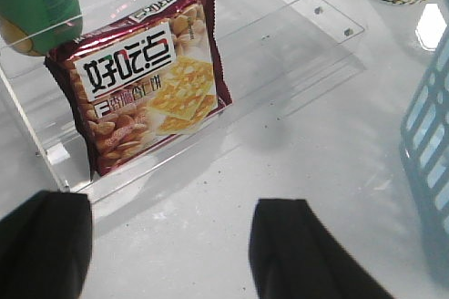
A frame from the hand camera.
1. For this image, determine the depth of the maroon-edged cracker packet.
Approx. 350 mm.
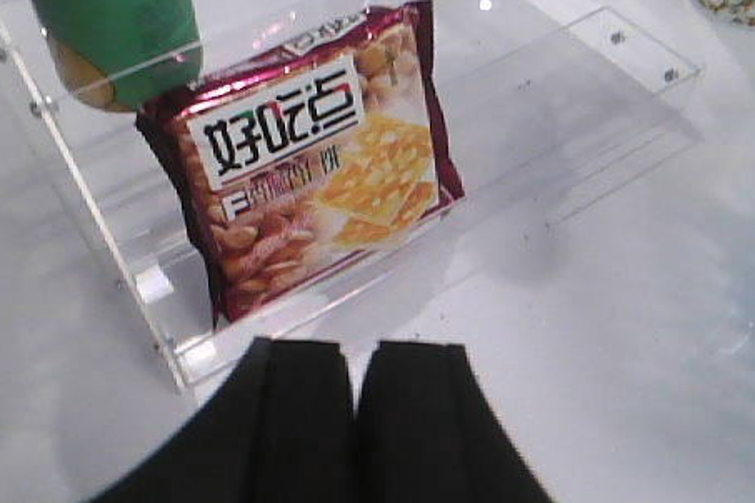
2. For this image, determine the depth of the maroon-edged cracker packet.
Approx. 363 mm.
